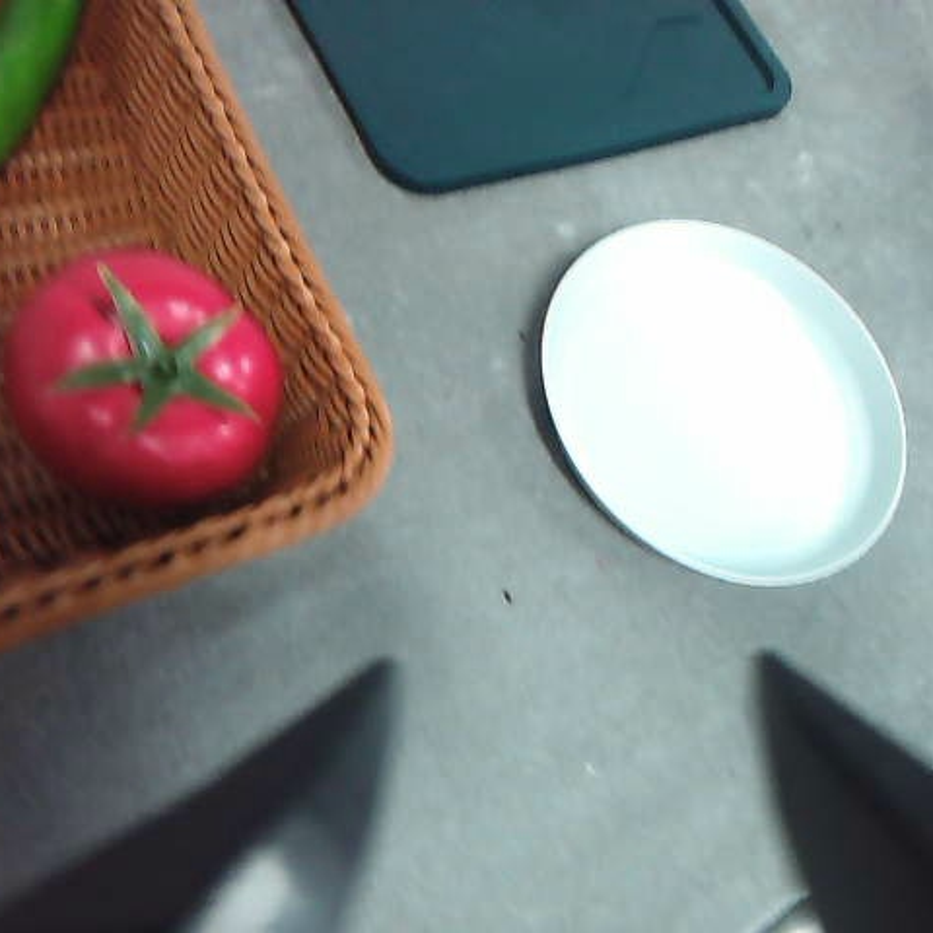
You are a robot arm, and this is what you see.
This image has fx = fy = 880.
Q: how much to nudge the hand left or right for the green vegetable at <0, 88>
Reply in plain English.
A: About 212 millimeters to the left.
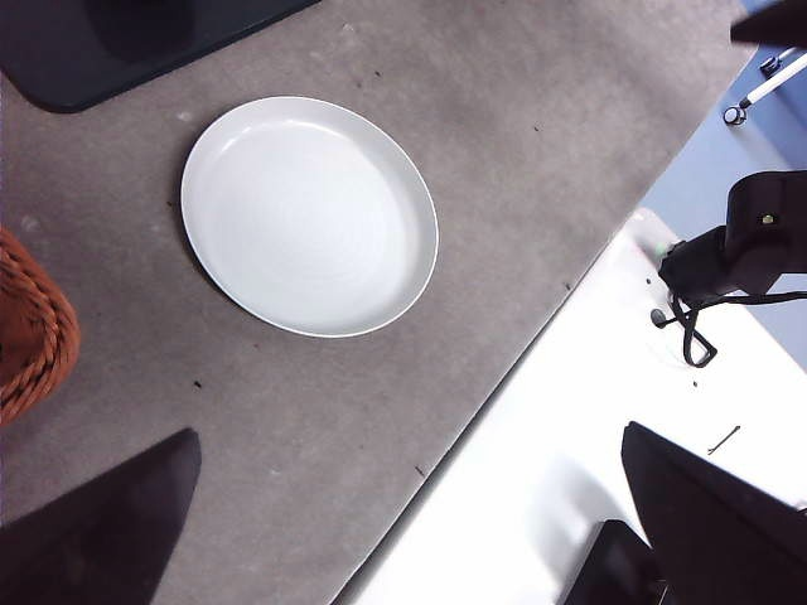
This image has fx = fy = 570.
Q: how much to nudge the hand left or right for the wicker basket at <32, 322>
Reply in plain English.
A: About 185 millimeters to the left.
